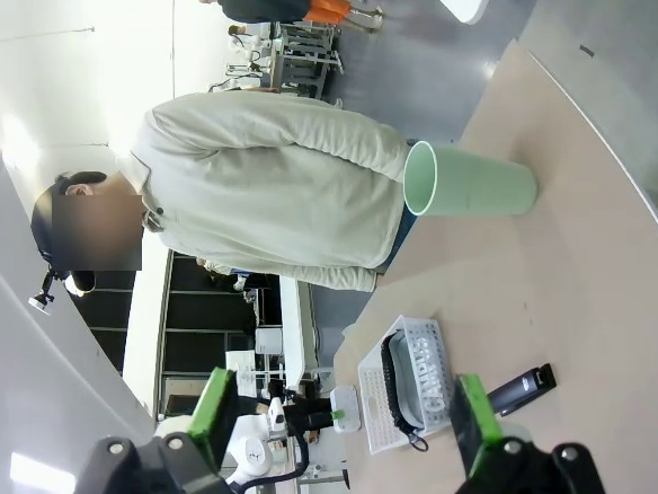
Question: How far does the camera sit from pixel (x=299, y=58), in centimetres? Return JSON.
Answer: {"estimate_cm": 447.2}

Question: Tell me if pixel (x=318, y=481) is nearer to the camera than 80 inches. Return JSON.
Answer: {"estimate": false}

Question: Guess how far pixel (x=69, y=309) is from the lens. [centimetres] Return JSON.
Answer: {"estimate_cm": 266.5}

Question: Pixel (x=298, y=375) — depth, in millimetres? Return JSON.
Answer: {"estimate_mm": 2122}

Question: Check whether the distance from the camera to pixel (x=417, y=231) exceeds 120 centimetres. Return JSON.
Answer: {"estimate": false}

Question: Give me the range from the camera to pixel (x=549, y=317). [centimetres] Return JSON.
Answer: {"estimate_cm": 44.5}

